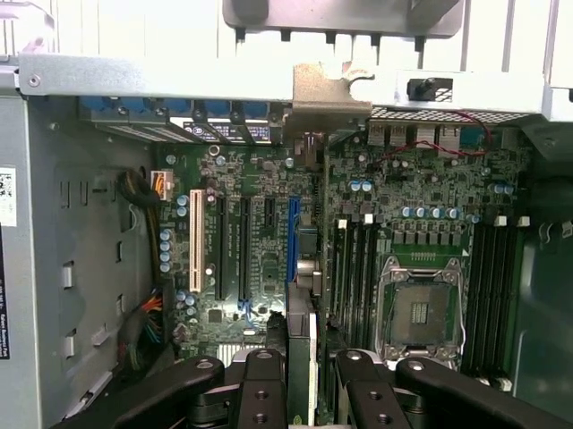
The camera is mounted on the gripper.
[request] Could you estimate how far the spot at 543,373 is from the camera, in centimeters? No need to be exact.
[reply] The spot at 543,373 sits about 29 cm away.
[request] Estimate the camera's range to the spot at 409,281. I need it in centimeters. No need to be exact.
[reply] Depth: 31 cm.
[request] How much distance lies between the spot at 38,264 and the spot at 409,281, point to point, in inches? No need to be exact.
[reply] It's about 11 in.
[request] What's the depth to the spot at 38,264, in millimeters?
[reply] I'd estimate 161 mm.
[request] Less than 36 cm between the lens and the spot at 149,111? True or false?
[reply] True
